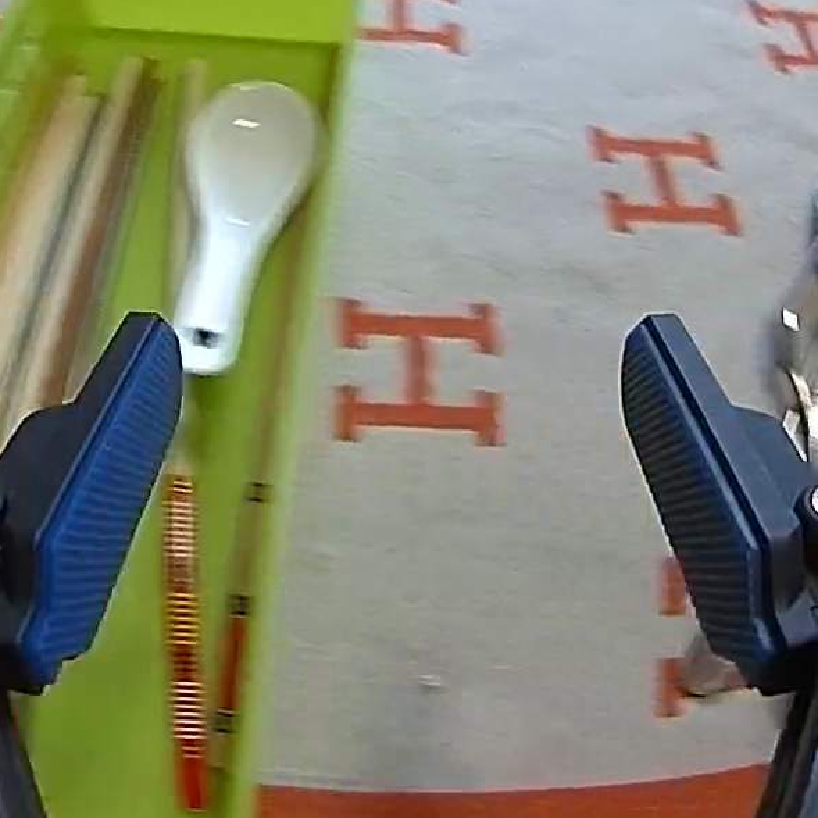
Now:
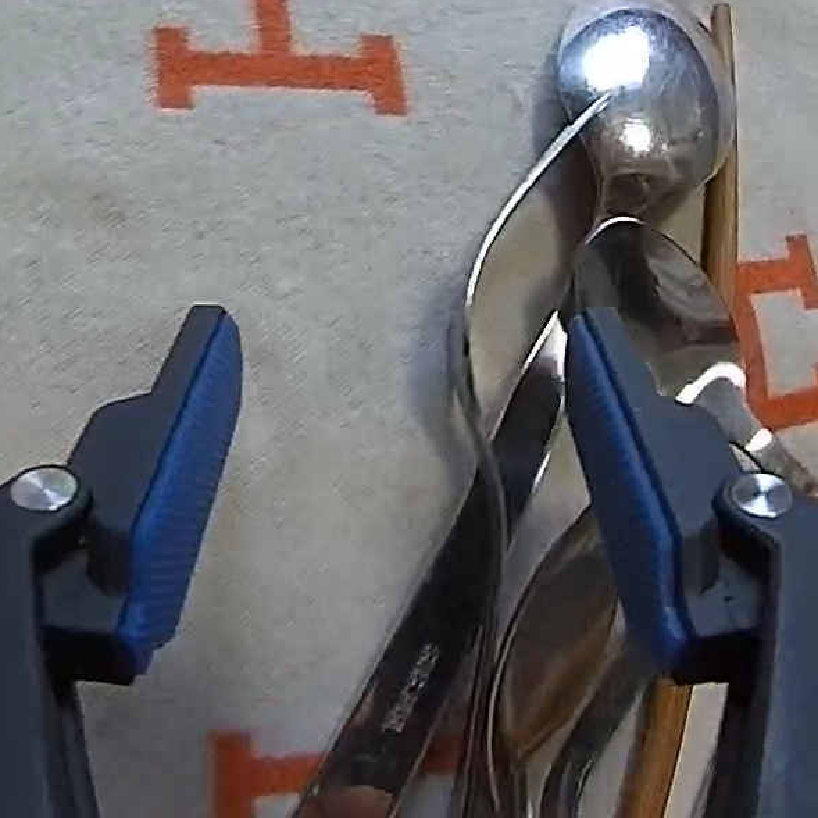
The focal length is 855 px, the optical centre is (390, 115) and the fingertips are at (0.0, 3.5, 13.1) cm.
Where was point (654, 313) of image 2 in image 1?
out of view
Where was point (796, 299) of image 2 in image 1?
out of view
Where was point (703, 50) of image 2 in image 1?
out of view
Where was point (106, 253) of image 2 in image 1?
[598, 305]
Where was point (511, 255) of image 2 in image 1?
[801, 304]
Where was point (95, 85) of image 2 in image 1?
[577, 220]
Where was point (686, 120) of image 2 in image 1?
out of view
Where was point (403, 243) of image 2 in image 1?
[747, 297]
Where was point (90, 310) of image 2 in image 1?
[593, 334]
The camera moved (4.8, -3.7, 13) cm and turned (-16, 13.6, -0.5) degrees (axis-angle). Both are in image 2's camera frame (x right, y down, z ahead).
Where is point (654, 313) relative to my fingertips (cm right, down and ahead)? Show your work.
Same point in image 1: out of view, so can't triangulate
Estimated depth: about 13.3 cm
Right of the camera: about 4.3 cm
Down from the camera: about 3.2 cm
From the fingertips = (right, down, depth) - fingertips = (4.3, 3.2, 13.3) - (0.0, 3.5, 13.1) = (4.3, -0.3, 0.2) cm
Would the fingertips close on that exact spot? maybe
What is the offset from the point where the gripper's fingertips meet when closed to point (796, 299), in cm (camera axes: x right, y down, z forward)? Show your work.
Same point in image 1: out of view, so can't triangulate
Estimated depth: about 16.3 cm
Right of the camera: about 8.6 cm
Down from the camera: about 3.9 cm
From the fingertips = (right, down, depth) - fingertips = (8.6, 3.9, 16.3) - (0.0, 3.5, 13.1) = (8.6, 0.4, 3.2) cm
Would the fingertips close on that exact spot? no
